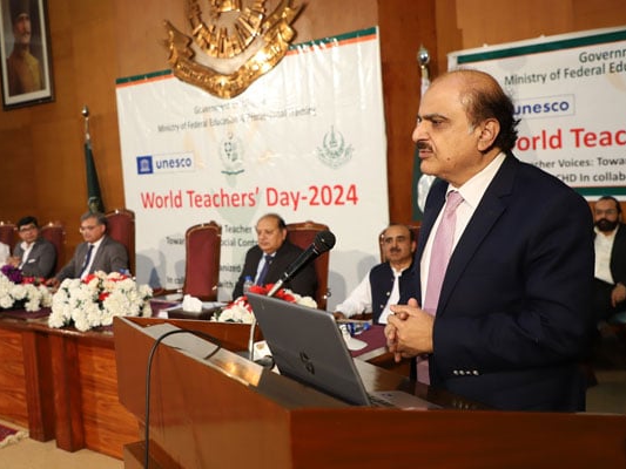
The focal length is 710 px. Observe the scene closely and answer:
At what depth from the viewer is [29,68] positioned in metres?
7.94

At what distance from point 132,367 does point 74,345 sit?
1.92 m

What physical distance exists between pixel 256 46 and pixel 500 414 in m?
5.02

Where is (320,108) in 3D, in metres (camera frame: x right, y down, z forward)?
(0.05, -0.93, 5.26)

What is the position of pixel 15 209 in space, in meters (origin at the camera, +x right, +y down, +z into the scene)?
(-3.60, -0.31, 8.44)

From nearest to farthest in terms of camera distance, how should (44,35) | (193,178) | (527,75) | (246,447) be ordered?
(246,447)
(527,75)
(193,178)
(44,35)

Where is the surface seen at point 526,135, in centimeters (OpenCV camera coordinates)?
(136, -63, 461)

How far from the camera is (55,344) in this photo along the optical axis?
11.1 feet

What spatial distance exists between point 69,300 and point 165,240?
10.7ft

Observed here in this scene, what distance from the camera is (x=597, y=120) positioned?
4.33 m

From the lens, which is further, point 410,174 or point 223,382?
point 410,174

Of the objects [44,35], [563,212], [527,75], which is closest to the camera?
[563,212]

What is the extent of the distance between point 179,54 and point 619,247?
3.94 m

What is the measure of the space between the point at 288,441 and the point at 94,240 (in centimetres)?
468

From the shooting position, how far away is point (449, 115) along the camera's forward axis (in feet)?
4.61

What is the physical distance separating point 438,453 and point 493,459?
10cm

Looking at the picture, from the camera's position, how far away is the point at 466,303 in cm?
142

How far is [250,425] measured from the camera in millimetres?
1068

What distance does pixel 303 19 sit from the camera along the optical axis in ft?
17.8

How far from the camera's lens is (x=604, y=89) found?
4290 millimetres

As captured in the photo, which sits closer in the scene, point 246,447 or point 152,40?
point 246,447

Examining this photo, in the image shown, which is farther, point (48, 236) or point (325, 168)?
point (48, 236)

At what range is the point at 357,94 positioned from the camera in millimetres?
5024
